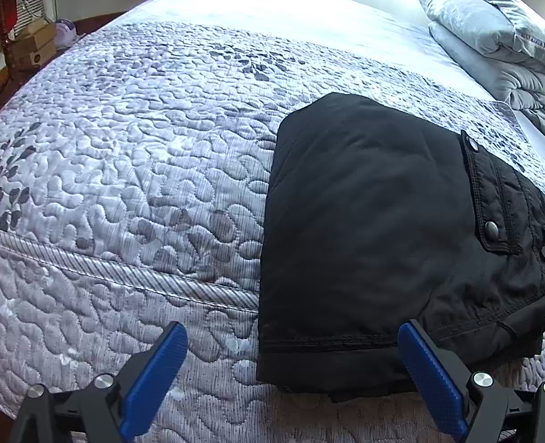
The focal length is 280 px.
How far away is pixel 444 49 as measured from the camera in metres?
0.819

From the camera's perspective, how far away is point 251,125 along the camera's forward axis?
30.4 centimetres

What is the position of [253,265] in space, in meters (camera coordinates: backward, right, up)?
(-0.217, -0.015, -0.034)

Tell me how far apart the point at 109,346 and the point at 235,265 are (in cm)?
11.7

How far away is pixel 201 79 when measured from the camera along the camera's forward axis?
35.5 cm

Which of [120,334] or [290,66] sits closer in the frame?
[120,334]

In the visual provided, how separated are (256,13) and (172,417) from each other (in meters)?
0.796

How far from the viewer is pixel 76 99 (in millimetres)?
303

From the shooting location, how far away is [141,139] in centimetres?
26.8

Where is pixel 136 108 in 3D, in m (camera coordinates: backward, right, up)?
(-0.298, -0.168, 0.141)

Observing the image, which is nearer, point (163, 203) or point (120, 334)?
point (120, 334)

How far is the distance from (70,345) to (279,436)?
167mm

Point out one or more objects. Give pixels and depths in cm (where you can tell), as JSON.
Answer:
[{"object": "grey quilted bedspread", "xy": [113, 163], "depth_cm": 24.3}, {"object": "black pants", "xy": [383, 227]}]

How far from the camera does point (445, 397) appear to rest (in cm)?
6.2

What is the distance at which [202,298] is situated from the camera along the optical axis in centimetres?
19.7

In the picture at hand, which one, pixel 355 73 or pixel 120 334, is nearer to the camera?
pixel 120 334

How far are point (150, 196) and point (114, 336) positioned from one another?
12.1 centimetres

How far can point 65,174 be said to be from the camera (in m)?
0.227
